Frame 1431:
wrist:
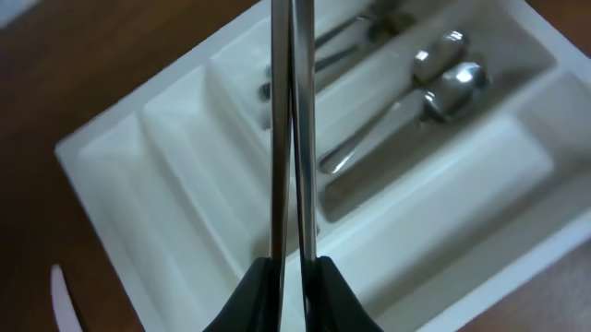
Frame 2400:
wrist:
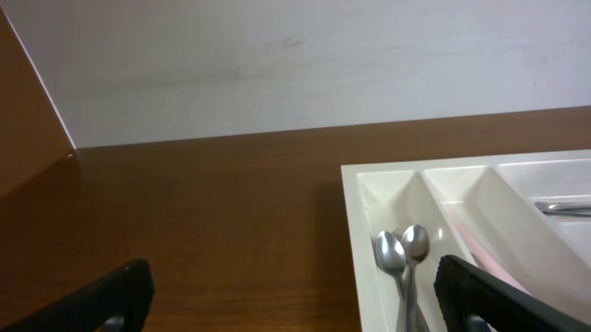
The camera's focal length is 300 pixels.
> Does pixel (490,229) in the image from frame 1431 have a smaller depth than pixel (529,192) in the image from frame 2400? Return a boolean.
True
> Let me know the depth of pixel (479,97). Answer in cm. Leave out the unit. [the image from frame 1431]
27.6
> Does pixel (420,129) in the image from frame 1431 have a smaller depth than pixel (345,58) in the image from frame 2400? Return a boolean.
True
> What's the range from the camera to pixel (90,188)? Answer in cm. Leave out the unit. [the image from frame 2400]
50.5
